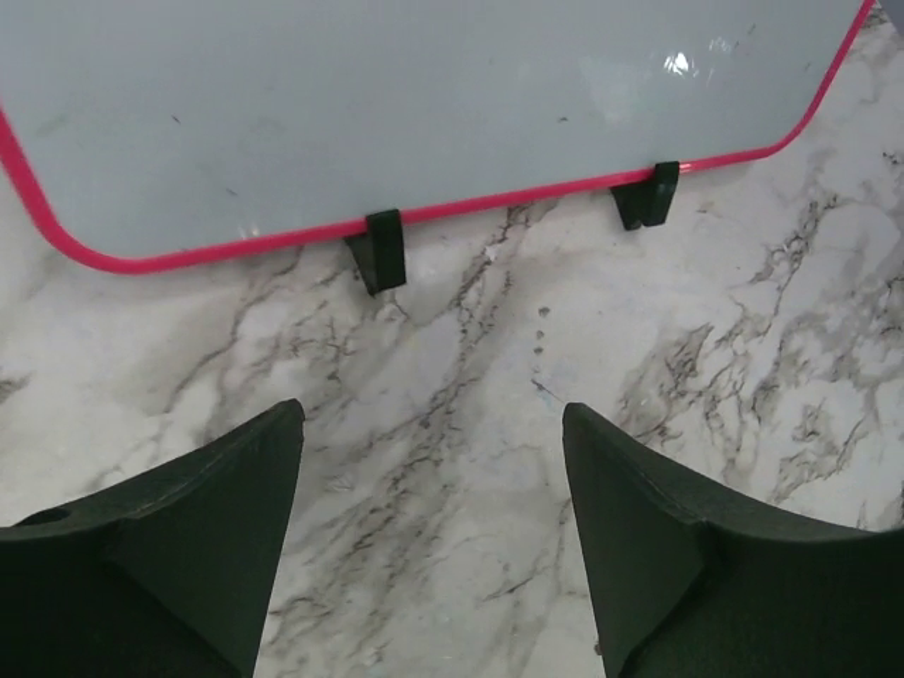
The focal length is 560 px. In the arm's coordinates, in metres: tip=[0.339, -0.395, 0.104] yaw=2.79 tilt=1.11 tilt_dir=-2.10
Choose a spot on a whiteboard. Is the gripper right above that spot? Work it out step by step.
Whiteboard: pixel (177, 126)
Where the gripper would land: (370, 431)
Gap right in the image: about -0.072 m
Gap up in the image: about 0.084 m
Image right, in the arm's axes = (cos(yaw), sin(yaw)) = (cos(2.79), sin(2.79)) = (-0.939, 0.344)
Image up, in the arm's axes = (-sin(yaw), cos(yaw)) = (-0.344, -0.939)
Move = gap right * image right + gap up * image up = -0.072 * (-0.939, 0.344) + 0.084 * (-0.344, -0.939) = (0.039, -0.104) m
New position = tip + move = (0.339, -0.395) + (0.039, -0.104) = (0.378, -0.499) m
Length of the move = sqrt(0.039^2 + (-0.104)^2) = 0.111 m
Lined up (within 0.02 m)? 0.111 >= 0.02, so no
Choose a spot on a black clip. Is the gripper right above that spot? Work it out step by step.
Black clip: pixel (644, 201)
Where the gripper would land: (370, 431)
Gap right in the image: about 0.126 m
Gap up in the image: about 0.111 m
Image right, in the arm's axes = (cos(yaw), sin(yaw)) = (cos(2.79), sin(2.79)) = (-0.939, 0.344)
Image up, in the arm's axes = (-sin(yaw), cos(yaw)) = (-0.344, -0.939)
Move = gap right * image right + gap up * image up = 0.126 * (-0.939, 0.344) + 0.111 * (-0.344, -0.939) = (-0.156, -0.061) m
New position = tip + move = (0.339, -0.395) + (-0.156, -0.061) = (0.183, -0.456) m
Length of the move = sqrt((-0.156)^2 + (-0.061)^2) = 0.168 m
Lined up (within 0.02 m)? 0.168 >= 0.02, so no
